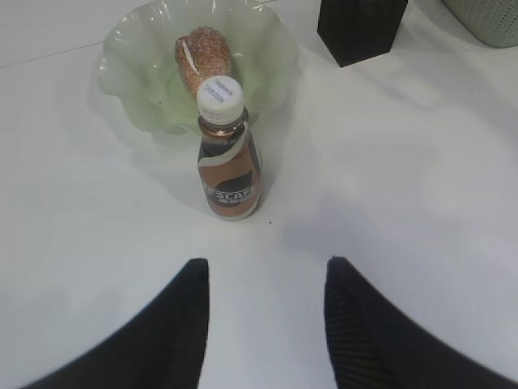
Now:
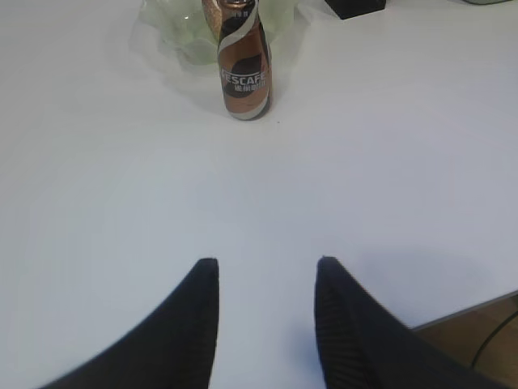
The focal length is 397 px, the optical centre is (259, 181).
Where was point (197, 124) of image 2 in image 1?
[175, 225]
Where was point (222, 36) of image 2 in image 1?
[203, 153]
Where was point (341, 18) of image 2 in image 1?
[341, 65]
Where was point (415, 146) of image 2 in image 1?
[428, 260]
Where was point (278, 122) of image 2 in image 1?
[271, 223]
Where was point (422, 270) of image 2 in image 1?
out of view
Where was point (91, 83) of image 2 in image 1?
[45, 162]
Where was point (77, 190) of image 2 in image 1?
[35, 327]
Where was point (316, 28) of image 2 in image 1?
[312, 80]
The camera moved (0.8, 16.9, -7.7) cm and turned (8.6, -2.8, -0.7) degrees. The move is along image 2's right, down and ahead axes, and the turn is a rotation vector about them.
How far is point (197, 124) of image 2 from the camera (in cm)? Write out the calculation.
Match in image 1: (175, 225)
Lens distortion: small
Without the rotation = (175, 225) rotated by (-8.6, 2.8, 0.7) degrees = (192, 285)
Disparity in y = 285 - 124 = 161 px
Pixels from centre = 285 - 181 = 104 px
Depth = (focal length * move down - pixels from centre * move ahead) / disparity = (397 * 16.9 - 104 * (-7.7)) / 161 = (6709.3 - (-800.8)) / 161 = 7510.1 / 161 = 46.6 cm
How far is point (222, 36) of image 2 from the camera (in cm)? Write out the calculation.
Match in image 1: (203, 153)
Lens distortion: small
Without the rotation = (203, 153) rotated by (-8.6, 2.8, 0.7) degrees = (223, 212)
Disparity in y = 212 - 36 = 176 px
Pixels from centre = 212 - 181 = 31 px
Depth = (focal length * move down - pixels from centre * move ahead) / disparity = (397 * 16.9 - 31 * (-7.7)) / 176 = (6709.3 - (-238.7)) / 176 = 6948 / 176 = 39.5 cm
